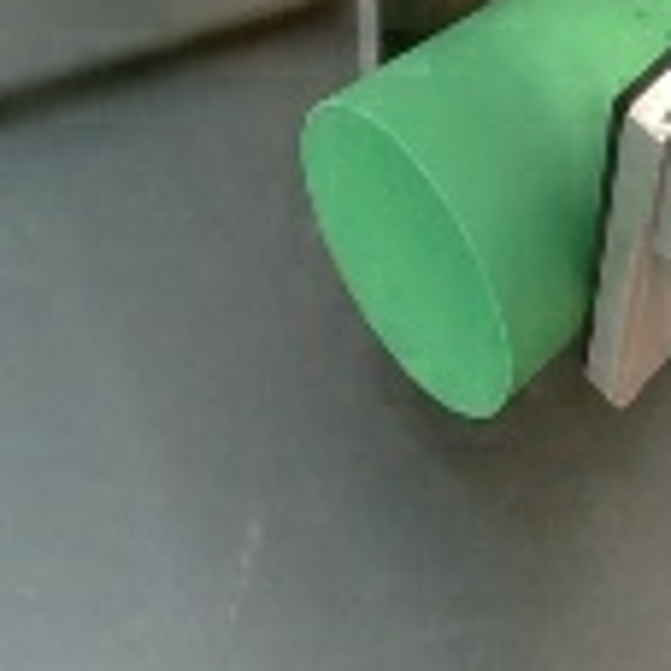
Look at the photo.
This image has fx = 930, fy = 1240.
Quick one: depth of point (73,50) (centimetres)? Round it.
It's about 20 cm away.
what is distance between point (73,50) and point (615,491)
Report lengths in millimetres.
Just about 130 mm.
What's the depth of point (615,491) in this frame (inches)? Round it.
Roughly 6 in.
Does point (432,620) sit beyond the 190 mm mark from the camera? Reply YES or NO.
NO
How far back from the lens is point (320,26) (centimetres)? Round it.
About 22 cm.
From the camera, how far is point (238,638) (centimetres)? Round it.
About 15 cm.
